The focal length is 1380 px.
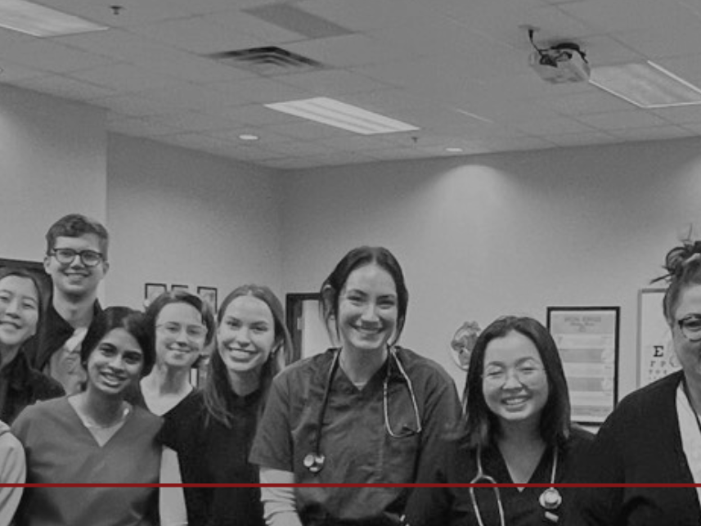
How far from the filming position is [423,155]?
9876mm

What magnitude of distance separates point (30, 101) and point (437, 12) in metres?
2.73

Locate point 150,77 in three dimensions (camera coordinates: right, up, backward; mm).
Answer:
(-1040, 964, -7161)

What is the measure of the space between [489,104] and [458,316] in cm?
235

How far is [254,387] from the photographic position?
2994 millimetres

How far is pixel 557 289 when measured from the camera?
9527 mm

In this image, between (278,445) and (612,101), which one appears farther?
(612,101)

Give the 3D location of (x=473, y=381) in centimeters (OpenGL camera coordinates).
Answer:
(24, -23, -270)

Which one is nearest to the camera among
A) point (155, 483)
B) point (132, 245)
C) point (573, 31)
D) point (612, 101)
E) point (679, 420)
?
point (679, 420)

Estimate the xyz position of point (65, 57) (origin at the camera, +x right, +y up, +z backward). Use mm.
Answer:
(-1380, 995, -6688)

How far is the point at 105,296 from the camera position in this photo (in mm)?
8519

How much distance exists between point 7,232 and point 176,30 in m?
1.84

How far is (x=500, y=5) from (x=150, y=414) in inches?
125

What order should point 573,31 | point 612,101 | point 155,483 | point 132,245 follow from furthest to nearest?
point 132,245 → point 612,101 → point 573,31 → point 155,483

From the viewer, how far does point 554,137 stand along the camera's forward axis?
29.6ft

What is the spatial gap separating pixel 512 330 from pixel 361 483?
432 mm

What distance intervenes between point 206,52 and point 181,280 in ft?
10.5

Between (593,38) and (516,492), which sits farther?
(593,38)

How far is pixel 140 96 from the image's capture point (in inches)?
304

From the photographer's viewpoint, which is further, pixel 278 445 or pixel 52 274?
pixel 52 274

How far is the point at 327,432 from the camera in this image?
2.82 m

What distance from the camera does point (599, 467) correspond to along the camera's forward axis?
253 cm

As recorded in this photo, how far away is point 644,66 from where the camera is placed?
6863mm
